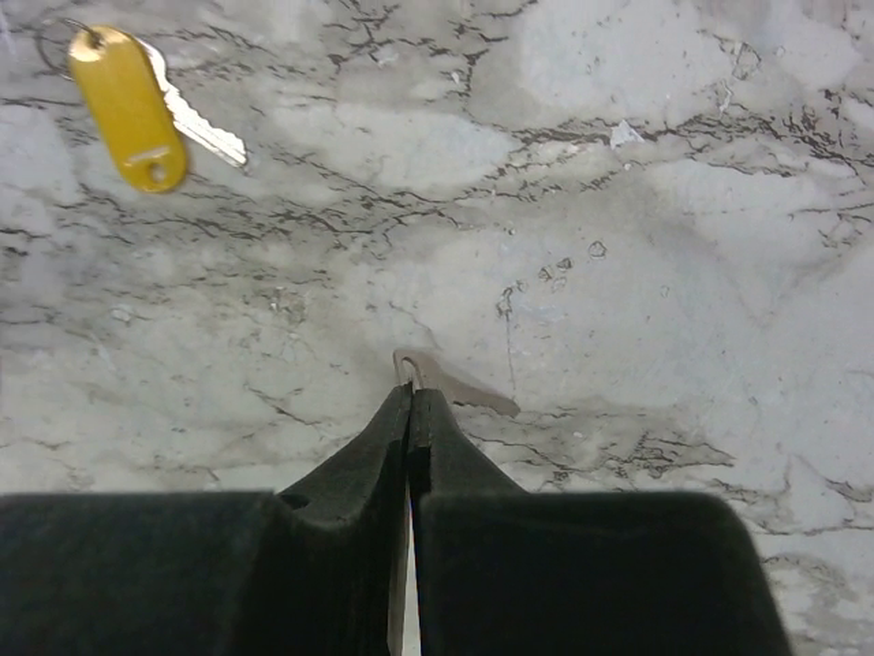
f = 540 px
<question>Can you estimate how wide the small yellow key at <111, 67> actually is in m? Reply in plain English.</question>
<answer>It measures about 0.023m.</answer>
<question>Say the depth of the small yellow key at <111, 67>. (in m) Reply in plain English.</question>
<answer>The depth is 0.158m.</answer>
